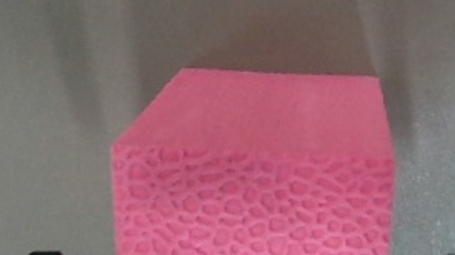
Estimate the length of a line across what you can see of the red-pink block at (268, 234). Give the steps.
Physical span ≈ 5.9 cm
Edges: (115, 227), (388, 240)
Apparent span = √((388 − 115)² + (240 − 227)²) = 273 px
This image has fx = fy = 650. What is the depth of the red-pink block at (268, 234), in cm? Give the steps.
Depth = focal length × physical span / apparent span = 650 × 5.9 / 273 = 14.0 cm
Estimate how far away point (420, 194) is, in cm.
19.7
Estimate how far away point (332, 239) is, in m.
0.137
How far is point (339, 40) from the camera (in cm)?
18.8
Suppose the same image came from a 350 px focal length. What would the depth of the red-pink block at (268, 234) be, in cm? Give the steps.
Depth = focal length × physical span / apparent span = 350 × 5.9 / 273 = 7.6 cm
